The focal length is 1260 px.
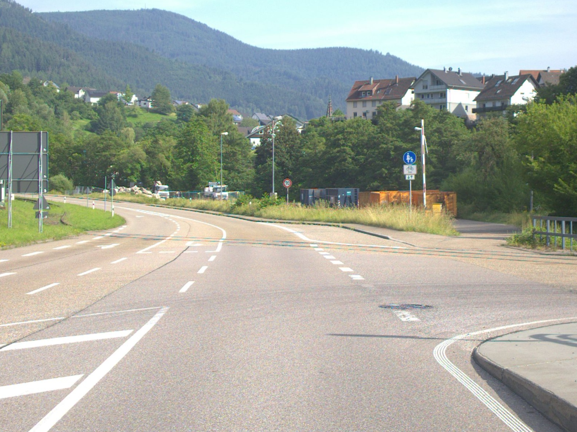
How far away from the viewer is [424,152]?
5764cm

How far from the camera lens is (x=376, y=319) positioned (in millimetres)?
15863

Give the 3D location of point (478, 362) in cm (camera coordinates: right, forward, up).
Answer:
(175, 1157, -134)

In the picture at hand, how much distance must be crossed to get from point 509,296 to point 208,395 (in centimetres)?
1100

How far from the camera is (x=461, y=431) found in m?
8.21

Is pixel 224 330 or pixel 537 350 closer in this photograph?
pixel 537 350

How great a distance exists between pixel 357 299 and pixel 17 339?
6.56 m

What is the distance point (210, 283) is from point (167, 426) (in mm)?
14202

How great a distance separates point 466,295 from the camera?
65.7ft

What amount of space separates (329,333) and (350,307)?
135 inches

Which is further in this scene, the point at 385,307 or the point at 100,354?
the point at 385,307

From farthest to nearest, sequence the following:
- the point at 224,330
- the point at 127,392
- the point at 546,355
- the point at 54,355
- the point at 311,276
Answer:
the point at 311,276, the point at 224,330, the point at 54,355, the point at 546,355, the point at 127,392

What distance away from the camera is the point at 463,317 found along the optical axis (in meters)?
16.4

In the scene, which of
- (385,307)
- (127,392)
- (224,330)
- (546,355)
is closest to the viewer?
(127,392)

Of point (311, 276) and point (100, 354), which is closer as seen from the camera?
point (100, 354)

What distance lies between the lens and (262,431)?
8.19 metres

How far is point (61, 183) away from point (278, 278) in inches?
1429

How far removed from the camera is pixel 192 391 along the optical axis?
33.0ft

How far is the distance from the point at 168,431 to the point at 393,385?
2.61 meters

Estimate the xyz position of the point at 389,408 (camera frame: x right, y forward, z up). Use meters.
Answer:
(0.73, 9.07, -1.38)

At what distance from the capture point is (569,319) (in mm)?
16247

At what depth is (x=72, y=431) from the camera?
8163 millimetres

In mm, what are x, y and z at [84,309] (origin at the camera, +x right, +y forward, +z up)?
(-2843, 17562, -1295)
